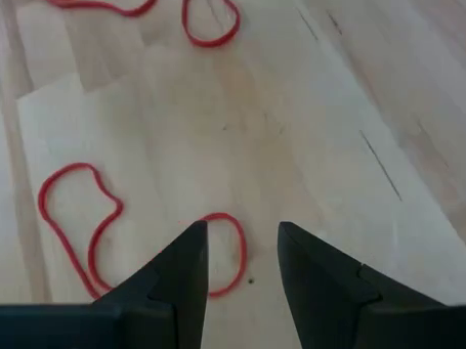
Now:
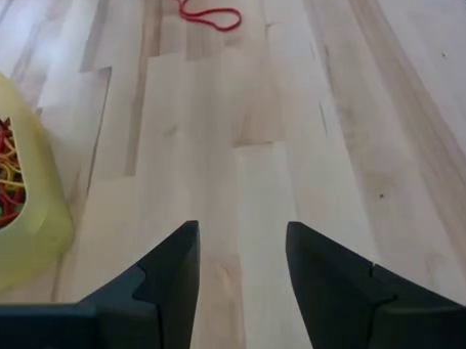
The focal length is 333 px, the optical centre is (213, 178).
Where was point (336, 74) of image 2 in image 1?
[369, 65]
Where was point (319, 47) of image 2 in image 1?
[316, 15]
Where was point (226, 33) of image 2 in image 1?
[141, 18]
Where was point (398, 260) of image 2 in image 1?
out of view
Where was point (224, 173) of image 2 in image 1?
[236, 331]
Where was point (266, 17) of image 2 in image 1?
out of view
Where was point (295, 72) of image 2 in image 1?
[292, 75]
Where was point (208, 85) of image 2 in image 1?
[141, 136]
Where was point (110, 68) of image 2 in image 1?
out of view
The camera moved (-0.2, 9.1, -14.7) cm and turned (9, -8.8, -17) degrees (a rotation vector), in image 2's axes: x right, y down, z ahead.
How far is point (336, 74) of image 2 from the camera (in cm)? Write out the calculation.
Same point in image 1: (369, 65)
Lens distortion: small
With the camera's turn undone = (369, 65) rotated by (-9, 8.8, 17) degrees = (451, 173)
Shift in x = 451 - 336 = 115 px
Pixels from centre = 451 - 213 = 238 px
Depth = (focal length · move right - pixels from centre · move ahead) / shift = (333 · (-0.2) - 238 · (-14.7)) / 115 = (-66.6 - (-3498.6)) / 115 = 3432 / 115 = 29.8 cm
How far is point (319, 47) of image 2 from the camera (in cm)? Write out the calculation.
Same point in image 1: (316, 15)
Lens distortion: small
With the camera's turn undone = (316, 15) rotated by (-9, 8.8, 17) degrees = (404, 110)
Shift in x = 404 - 319 = 85 px
Pixels from centre = 404 - 213 = 191 px
Depth = (focal length · move right - pixels from centre · move ahead) / shift = (333 · (-0.2) - 191 · (-14.7)) / 85 = (-66.6 - (-2807.7)) / 85 = 2741.1 / 85 = 32.2 cm
